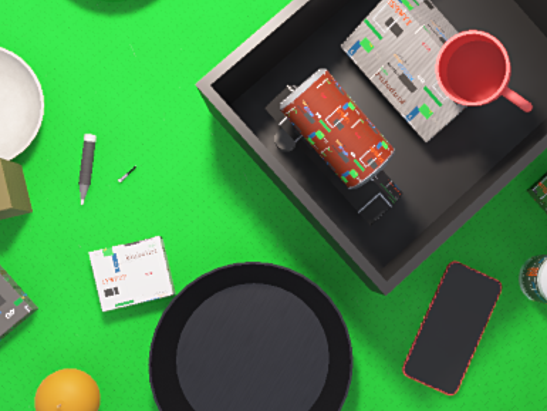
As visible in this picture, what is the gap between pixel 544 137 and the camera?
922 millimetres

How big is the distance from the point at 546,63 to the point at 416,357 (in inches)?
16.28

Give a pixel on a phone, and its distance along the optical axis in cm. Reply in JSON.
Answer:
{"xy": [452, 327], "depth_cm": 107.1}

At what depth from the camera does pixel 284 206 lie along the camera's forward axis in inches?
43.01

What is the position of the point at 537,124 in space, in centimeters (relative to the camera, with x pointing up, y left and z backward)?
(10.5, -33.9, -109.1)

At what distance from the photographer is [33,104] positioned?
3.572 feet

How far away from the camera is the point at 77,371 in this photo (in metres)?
1.04

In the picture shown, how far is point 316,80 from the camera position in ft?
3.00

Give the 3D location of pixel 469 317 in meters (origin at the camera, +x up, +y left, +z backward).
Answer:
(-0.141, -0.246, -1.072)

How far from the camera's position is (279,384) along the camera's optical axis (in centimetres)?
107.5

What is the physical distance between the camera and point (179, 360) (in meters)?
1.08

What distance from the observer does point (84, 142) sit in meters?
1.09

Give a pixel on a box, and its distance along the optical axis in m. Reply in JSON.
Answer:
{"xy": [407, 57], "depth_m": 1.013}
